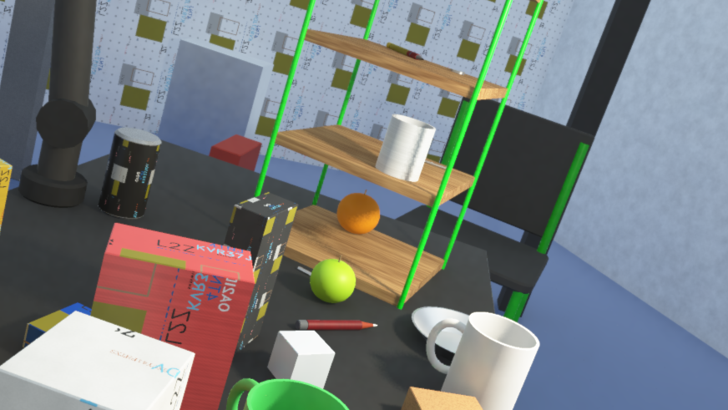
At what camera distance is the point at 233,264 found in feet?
1.773

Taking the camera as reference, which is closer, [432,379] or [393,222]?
[432,379]

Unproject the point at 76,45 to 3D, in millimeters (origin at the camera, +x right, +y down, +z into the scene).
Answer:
(-383, -212, 969)

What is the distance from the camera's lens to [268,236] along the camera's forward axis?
0.753 m

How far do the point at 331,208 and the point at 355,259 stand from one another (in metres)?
0.299

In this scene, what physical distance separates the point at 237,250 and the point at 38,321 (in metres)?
0.251

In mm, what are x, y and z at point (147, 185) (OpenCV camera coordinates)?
(-314, -28, 1056)

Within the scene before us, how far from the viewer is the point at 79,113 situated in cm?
98.6

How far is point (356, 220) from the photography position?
1239mm

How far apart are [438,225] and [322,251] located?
110.3 centimetres

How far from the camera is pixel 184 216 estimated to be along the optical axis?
1141 mm

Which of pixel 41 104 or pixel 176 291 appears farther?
pixel 41 104

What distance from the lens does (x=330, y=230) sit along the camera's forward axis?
125.2 cm

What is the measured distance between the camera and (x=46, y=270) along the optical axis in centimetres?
84.1

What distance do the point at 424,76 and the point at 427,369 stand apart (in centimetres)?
39.2

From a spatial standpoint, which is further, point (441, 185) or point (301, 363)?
point (441, 185)

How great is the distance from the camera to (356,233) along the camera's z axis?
4.140 ft
